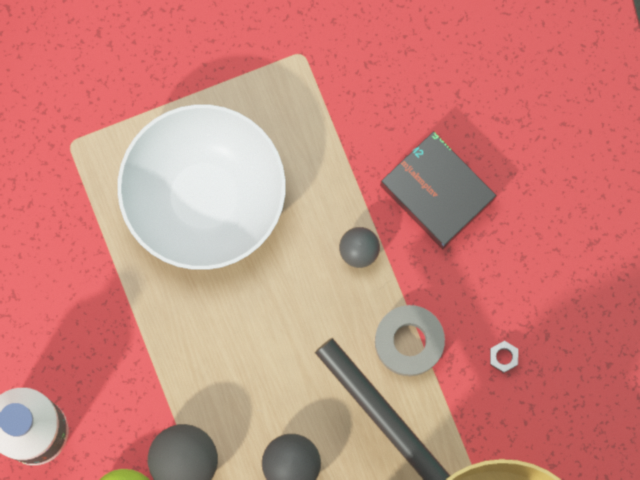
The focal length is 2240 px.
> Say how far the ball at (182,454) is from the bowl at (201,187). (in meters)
The estimated distance from the bowl at (201,187) to the ball at (182,454) is 0.27m.
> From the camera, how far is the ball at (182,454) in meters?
From the viewpoint of this photo, the ball at (182,454) is 2.08m away.
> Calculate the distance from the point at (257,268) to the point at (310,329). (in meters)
The straight-line distance between the point at (257,268) and the point at (310,329) is 0.08m.
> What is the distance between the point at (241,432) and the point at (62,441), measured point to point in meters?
Between the point at (241,432) and the point at (62,441), the distance is 0.17m.
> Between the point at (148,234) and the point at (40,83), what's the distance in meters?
The segment joining the point at (148,234) and the point at (40,83) has a length of 0.19m.
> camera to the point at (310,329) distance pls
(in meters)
From the viewpoint of this photo, the point at (310,329) is 2.16m away.
